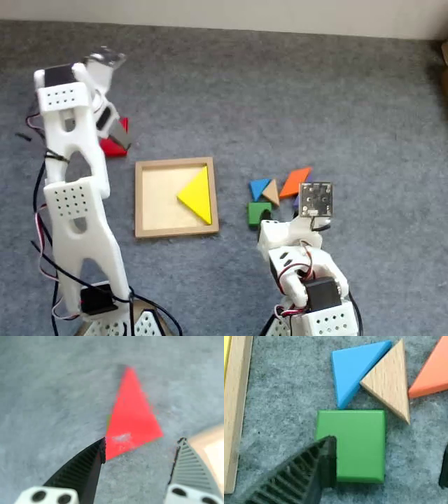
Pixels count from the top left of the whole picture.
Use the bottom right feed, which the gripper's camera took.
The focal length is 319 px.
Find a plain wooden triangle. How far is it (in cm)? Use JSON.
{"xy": [391, 385], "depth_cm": 16.1}
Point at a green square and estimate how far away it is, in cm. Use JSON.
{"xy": [351, 445], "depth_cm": 15.4}
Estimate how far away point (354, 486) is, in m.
0.15
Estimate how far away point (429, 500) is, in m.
0.15
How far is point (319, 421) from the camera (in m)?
0.16
